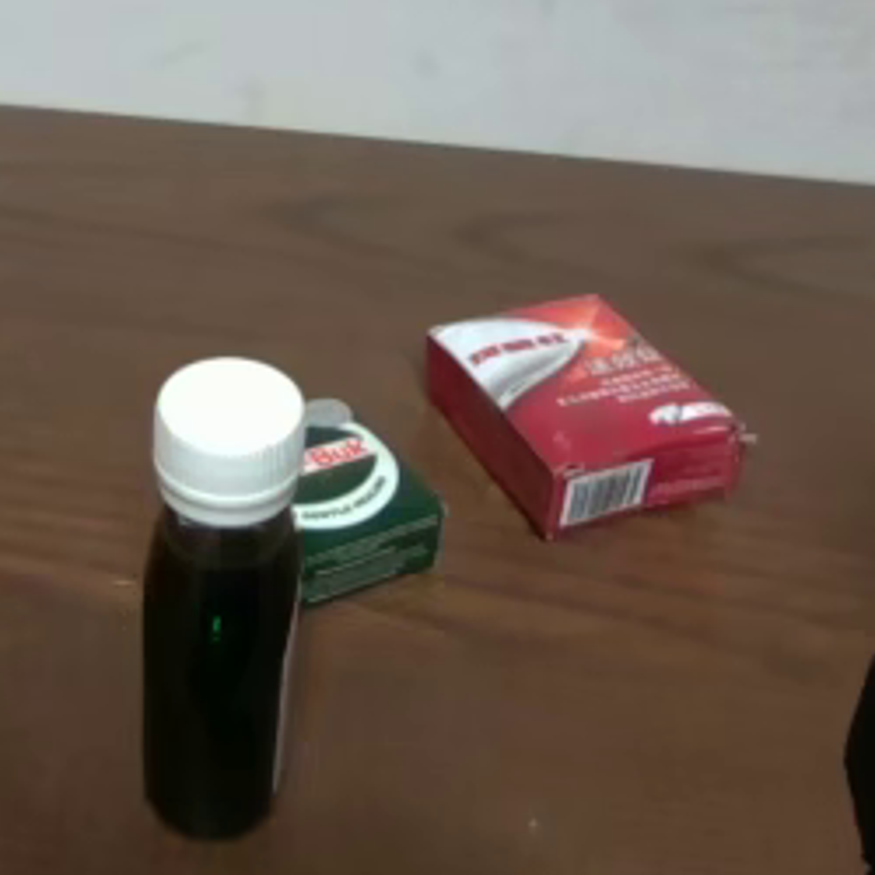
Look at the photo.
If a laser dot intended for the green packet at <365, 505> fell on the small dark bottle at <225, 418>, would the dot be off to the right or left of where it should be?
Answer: left
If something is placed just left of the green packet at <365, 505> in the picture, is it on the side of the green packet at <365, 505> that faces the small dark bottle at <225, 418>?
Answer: yes
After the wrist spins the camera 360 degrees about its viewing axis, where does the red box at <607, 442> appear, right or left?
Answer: right
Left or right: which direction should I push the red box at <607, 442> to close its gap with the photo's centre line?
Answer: left
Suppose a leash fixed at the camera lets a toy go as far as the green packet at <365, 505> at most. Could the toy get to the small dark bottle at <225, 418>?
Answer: yes
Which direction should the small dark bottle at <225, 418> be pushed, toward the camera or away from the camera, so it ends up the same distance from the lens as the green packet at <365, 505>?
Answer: away from the camera
